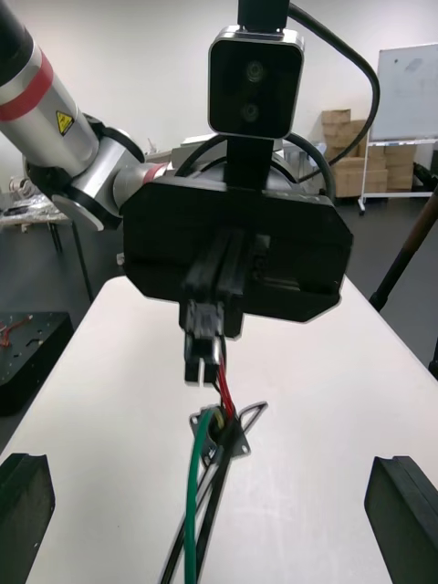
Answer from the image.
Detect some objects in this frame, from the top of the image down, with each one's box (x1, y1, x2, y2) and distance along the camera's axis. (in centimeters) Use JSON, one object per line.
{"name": "whiteboard", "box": [370, 44, 438, 141], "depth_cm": 383.2}
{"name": "cardboard box", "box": [321, 110, 351, 125], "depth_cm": 462.5}
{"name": "black cable", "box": [175, 135, 226, 177], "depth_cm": 27.8}
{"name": "cardboard box", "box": [368, 146, 385, 159], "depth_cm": 453.1}
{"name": "cardboard box", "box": [335, 169, 388, 198], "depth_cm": 472.9}
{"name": "black tripod", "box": [370, 186, 438, 380], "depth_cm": 105.0}

